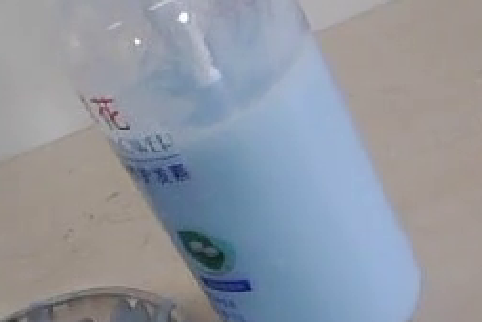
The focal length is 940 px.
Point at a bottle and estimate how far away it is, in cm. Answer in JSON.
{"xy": [200, 73], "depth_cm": 26.8}
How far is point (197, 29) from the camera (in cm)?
26.5
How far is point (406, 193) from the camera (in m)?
0.460
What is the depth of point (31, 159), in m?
0.709
